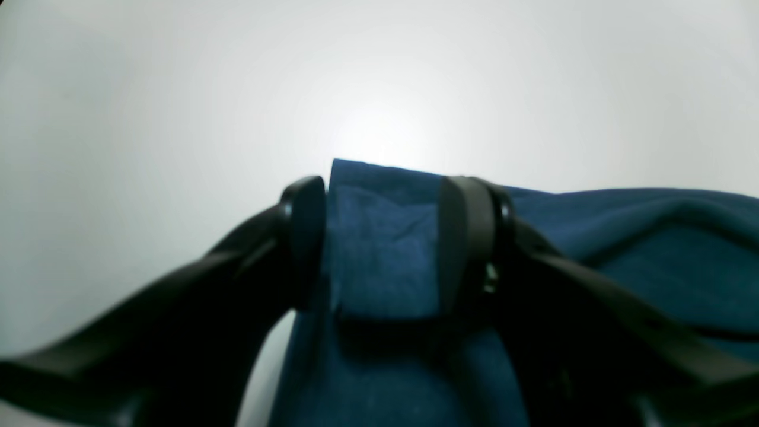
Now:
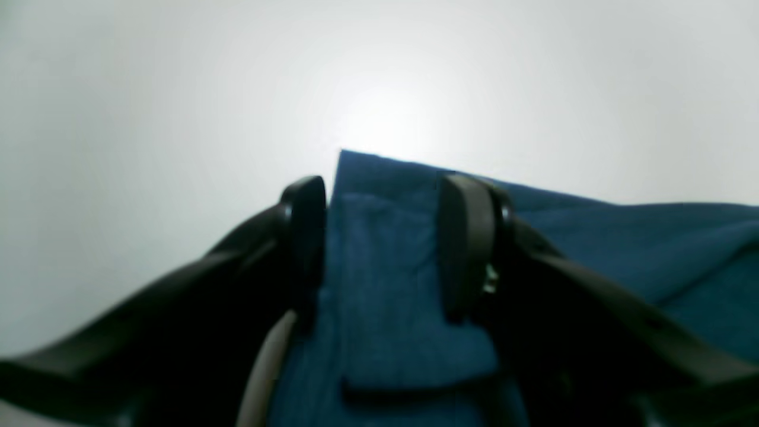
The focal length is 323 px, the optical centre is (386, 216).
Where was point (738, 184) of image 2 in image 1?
[664, 174]
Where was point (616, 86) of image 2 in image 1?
[560, 100]
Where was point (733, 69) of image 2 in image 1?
[657, 81]
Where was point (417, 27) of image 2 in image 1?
[396, 61]
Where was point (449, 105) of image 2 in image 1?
[424, 122]
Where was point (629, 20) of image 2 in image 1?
[569, 46]
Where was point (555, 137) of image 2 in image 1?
[511, 144]
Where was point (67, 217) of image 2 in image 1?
[114, 226]
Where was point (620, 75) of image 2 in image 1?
[563, 91]
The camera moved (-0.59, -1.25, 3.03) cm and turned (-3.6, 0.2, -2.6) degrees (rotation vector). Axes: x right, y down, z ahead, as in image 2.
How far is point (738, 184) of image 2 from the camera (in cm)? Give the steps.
In image 1: (664, 174)
Lens distortion: too large to triangulate
Estimated depth ~ 13.7 cm
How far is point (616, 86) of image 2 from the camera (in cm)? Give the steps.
In image 1: (560, 100)
Lens distortion: small
With the camera's turn undone = (560, 100) rotated by (3.6, -0.2, 2.6) degrees = (568, 85)
Disparity in x = 568 - 616 = -48 px
Pixels from centre = 568 - 386 = 182 px
Depth = (focal length * move right - pixels from centre * move ahead) / disparity = (323 * (-0.59) - 182 * 3.03) / (-48) = (-190.57 - 551.46) / (-48) = -742.03 / (-48) = 15.5 cm
